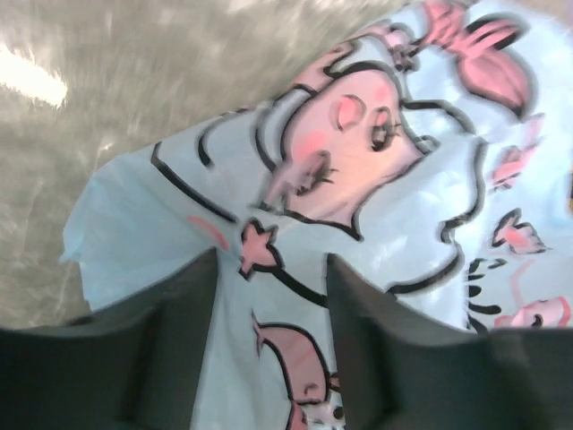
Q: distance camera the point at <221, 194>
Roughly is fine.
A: 16 centimetres.
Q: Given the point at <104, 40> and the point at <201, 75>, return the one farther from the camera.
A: The point at <201, 75>.
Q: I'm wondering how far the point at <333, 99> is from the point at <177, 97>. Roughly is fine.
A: 9 centimetres.
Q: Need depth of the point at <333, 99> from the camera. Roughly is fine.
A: 18 centimetres.
